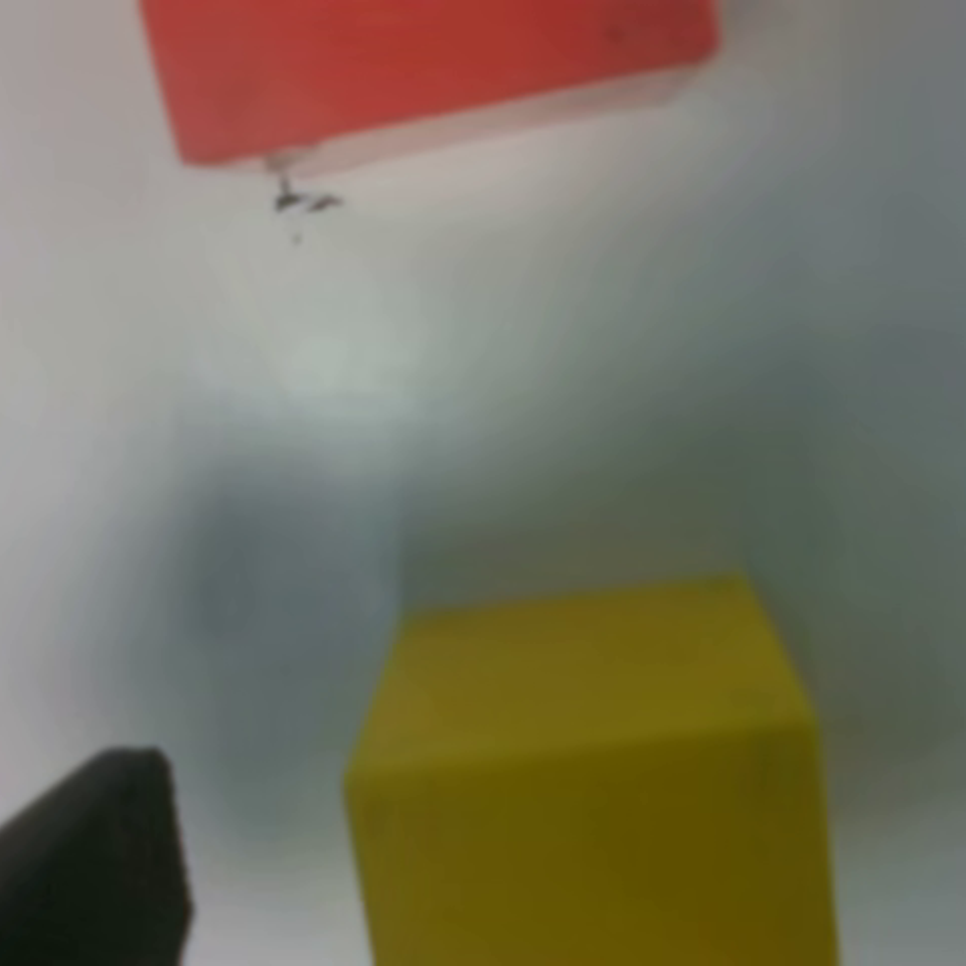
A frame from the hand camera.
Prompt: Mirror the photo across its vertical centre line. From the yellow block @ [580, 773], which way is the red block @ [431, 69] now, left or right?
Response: Right.

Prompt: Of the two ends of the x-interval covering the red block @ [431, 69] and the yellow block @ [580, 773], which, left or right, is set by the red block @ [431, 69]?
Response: Left.

